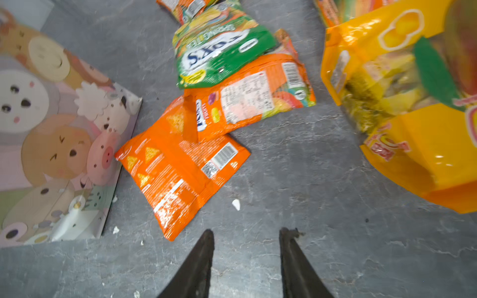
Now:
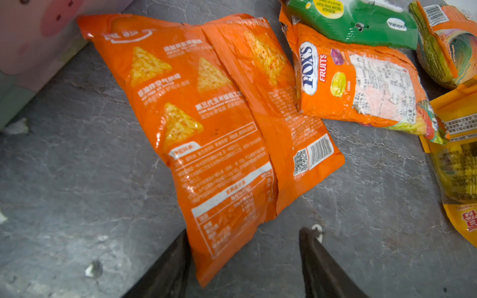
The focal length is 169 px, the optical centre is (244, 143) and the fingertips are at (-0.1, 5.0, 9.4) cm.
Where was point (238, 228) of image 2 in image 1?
[178, 213]
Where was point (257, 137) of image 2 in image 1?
[172, 170]
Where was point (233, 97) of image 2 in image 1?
[159, 157]
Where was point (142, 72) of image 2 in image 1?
[130, 165]
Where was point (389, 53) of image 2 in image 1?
[249, 67]
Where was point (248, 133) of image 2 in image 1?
[167, 170]
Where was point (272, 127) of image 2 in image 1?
[180, 161]
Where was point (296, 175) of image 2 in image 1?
[211, 176]
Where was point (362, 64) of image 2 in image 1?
[228, 92]
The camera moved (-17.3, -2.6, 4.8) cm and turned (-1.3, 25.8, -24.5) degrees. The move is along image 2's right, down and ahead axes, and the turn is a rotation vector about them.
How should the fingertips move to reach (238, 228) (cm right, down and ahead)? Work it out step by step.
In image 1: (178, 213)
Lens distortion: small
Corrected for the turn = (178, 213) rotated by (1.3, -25.8, 24.5) degrees = (28, 169)
Parallax in x = 28 - 238 = -210 px
Pixels from centre = 28 - 244 = -216 px
Depth = (focal length * move right - pixels from centre * move ahead) / parallax = (169 * (-17.3) - (-216) * 4.8) / (-210) = (-2923.7 - (-1036.8)) / (-210) = -1886.9 / (-210) = 9.0 cm
Right of the camera: about -0.3 cm
Down from the camera: about 4.3 cm
From the fingertips = (right, down, depth) - fingertips = (-0.3, 4.3, 9.0) - (-0.1, 5.0, 9.4) = (-0.2, -0.7, -0.4) cm
Between the fingers? yes
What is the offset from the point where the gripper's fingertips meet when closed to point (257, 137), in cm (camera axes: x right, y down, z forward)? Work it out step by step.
In image 1: (172, 170)
Lens distortion: small
Corrected for the turn = (172, 170) rotated by (1.3, -25.8, 24.5) degrees = (46, 110)
Parallax in x = 46 - 257 = -211 px
Pixels from centre = 46 - 244 = -198 px
Depth = (focal length * move right - pixels from centre * move ahead) / parallax = (169 * (-17.3) - (-198) * 4.8) / (-211) = (-2923.7 - (-950.4)) / (-211) = -1973.3 / (-211) = 9.4 cm
Right of the camera = (x - centre x) * depth / focal length = (257 - 244) * 9.4 / 169 = 0.7 cm
Down from the camera = (y - centre y) * depth / focal length = (137 - 143) * 9.4 / 169 = -0.3 cm
From the fingertips = (right, down, depth) - fingertips = (0.7, -0.3, 9.4) - (-0.1, 5.0, 9.4) = (0.8, -5.3, 0.0) cm
Between the fingers? no
